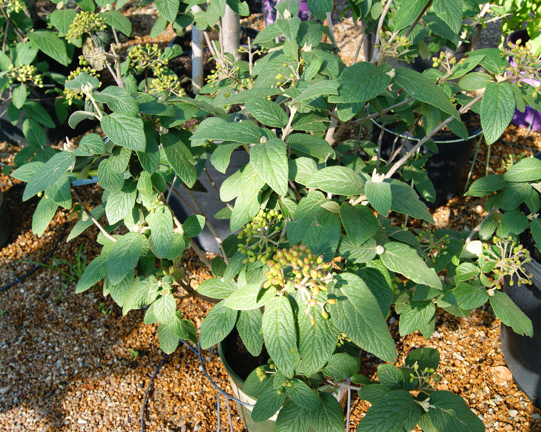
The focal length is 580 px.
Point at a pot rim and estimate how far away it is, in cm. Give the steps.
Position in the image: (438, 141)
Edge pixels: (372, 121), (478, 136)
Apparent size = √((478 − 372)² + (136 − 121)²) = 107 px
Actual size ≈ 27.5 cm
Distance from the camera = focal length × actual size / apparent size = 580 × 27.5 / 107 = 149.1 cm
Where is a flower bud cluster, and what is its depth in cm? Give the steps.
Position in the image: (261, 236)
Edge pixels: (245, 263), (276, 210)
Apparent size = √((276 − 245)² + (263 − 210)²) = 61 px
Actual size ≈ 9.3 cm
Distance from the camera = focal length × actual size / apparent size = 580 × 9.3 / 61 = 88.4 cm
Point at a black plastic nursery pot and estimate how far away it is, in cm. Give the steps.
Position in the image: (437, 162)
Edge pixels: (373, 131), (464, 171)
Apparent size = √((464 − 373)² + (171 − 131)²) = 99 px
Actual size ≈ 26.3 cm
Distance from the camera = focal length × actual size / apparent size = 580 × 26.3 / 99 = 154.1 cm
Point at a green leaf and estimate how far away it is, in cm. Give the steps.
Position in the image: (359, 316)
Edge pixels: (335, 277), (390, 361)
Apparent size = √((390 − 335)² + (361 − 277)²) = 100 px
Actual size ≈ 12.9 cm
Distance from the camera = focal length × actual size / apparent size = 580 × 12.9 / 100 = 74.8 cm
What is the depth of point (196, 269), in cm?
151.9
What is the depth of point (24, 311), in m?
1.45
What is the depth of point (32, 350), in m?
1.37
